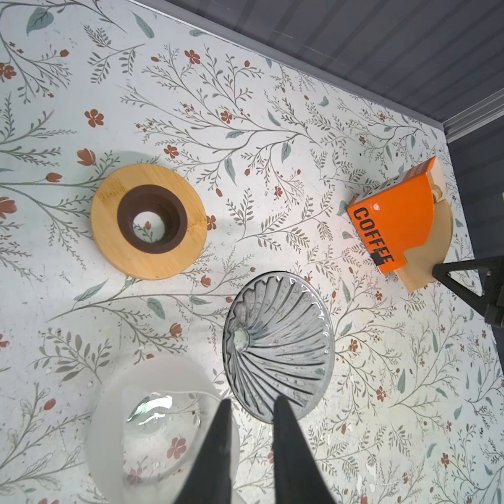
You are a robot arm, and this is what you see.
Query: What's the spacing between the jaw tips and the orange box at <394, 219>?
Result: roughly 14 inches
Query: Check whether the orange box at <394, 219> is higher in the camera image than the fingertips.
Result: yes
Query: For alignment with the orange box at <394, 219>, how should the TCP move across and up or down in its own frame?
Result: right 8 inches, down 2 inches
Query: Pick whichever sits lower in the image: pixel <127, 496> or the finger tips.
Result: pixel <127, 496>
